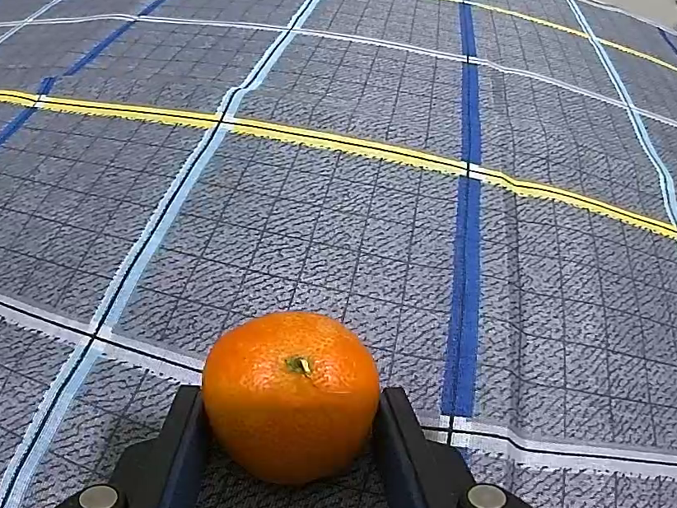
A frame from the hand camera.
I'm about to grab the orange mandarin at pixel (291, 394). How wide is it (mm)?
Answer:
Roughly 38mm
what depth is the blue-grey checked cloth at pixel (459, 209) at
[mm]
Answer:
Roughly 176mm
